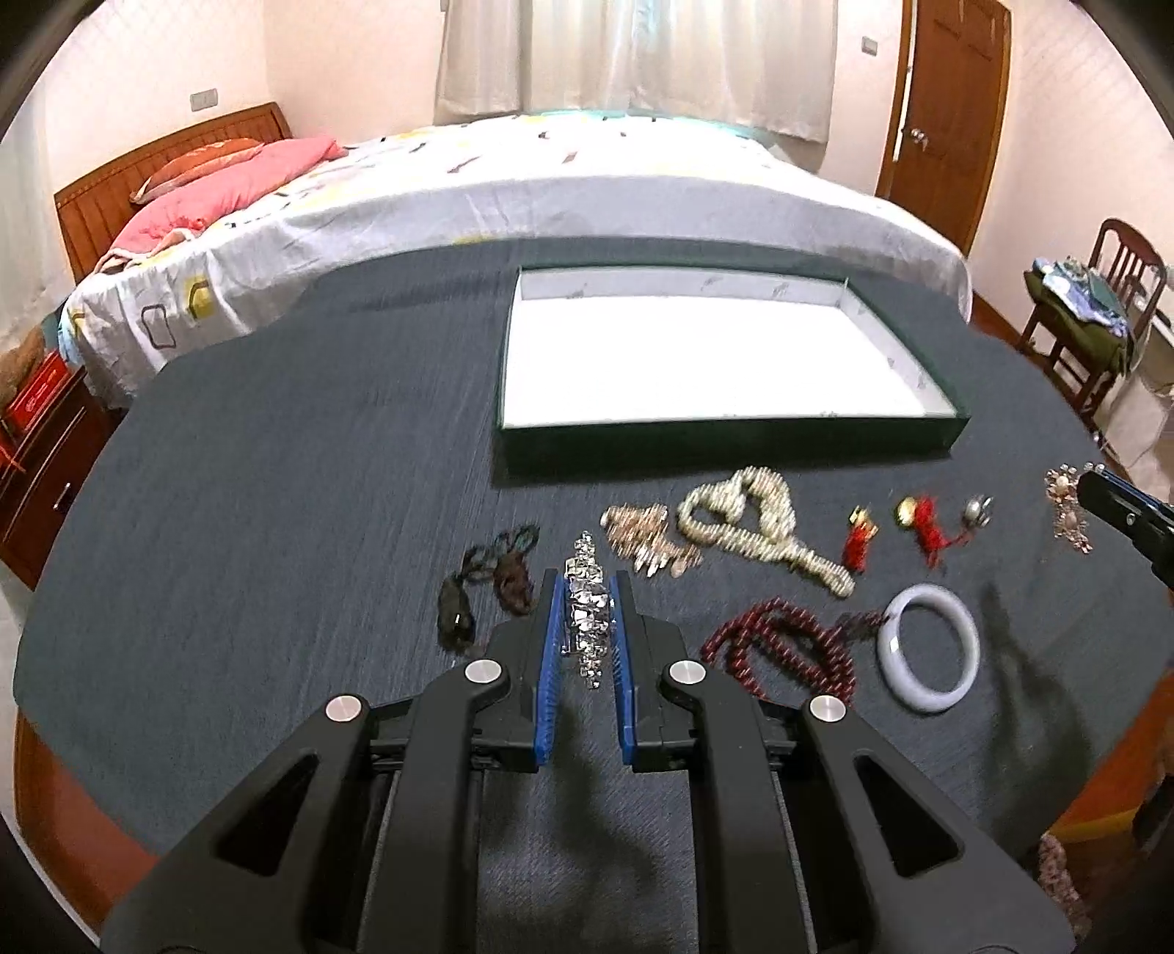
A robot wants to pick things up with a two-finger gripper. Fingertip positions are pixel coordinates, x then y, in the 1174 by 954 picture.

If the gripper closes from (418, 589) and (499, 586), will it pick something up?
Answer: No

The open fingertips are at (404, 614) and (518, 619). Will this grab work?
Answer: Yes

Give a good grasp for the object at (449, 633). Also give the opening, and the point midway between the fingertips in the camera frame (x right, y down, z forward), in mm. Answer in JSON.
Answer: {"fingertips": [[414, 608], [508, 610]], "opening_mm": 45, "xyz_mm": [-58, 62, 194]}

